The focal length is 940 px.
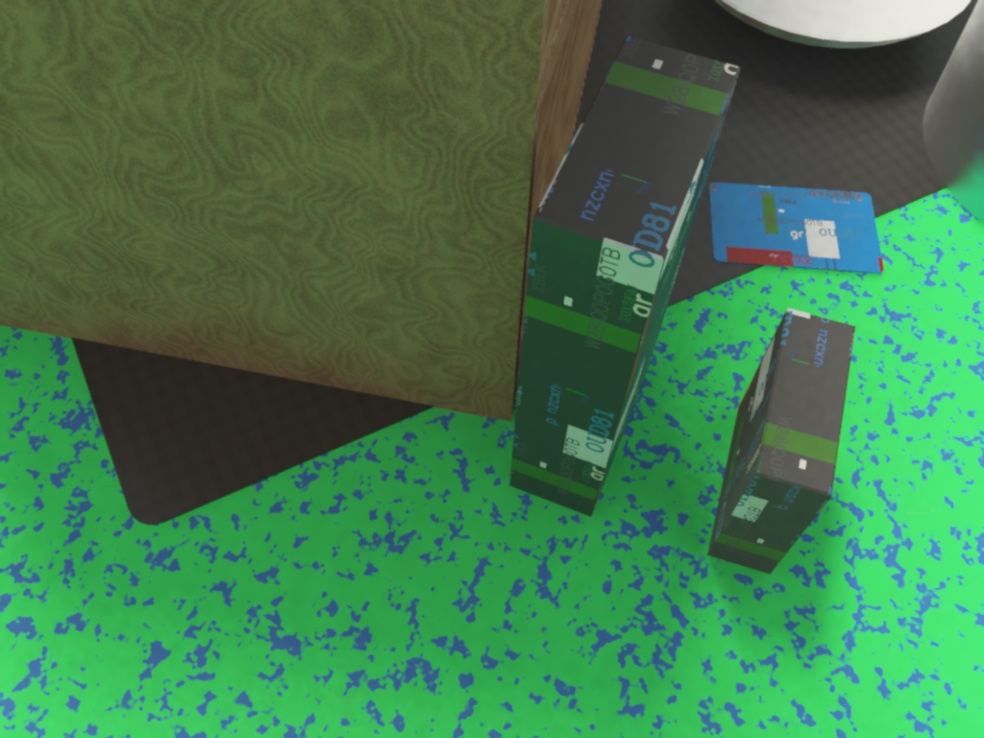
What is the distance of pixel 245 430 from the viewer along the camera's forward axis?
0.421m

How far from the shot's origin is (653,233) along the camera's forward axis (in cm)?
25.7

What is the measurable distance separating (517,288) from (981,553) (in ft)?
0.762

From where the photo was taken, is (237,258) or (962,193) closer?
(237,258)

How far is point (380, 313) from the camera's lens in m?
0.374

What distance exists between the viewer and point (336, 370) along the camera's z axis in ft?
1.377

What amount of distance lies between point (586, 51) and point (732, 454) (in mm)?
268

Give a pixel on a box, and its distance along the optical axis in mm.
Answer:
(610,263), 262 mm

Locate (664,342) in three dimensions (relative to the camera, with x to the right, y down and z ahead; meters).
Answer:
(0.083, -0.013, 0.452)

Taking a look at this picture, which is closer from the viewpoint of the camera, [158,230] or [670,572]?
[158,230]

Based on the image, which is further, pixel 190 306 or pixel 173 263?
pixel 190 306

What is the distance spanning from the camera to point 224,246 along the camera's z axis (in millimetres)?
357

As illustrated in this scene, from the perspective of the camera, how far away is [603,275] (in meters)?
0.268

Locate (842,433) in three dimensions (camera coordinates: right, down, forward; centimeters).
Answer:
(15.9, 2.9, 42.7)

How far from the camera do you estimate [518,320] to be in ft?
1.178

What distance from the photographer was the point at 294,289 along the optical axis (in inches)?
14.66

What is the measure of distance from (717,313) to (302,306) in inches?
8.03

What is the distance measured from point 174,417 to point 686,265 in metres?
0.258
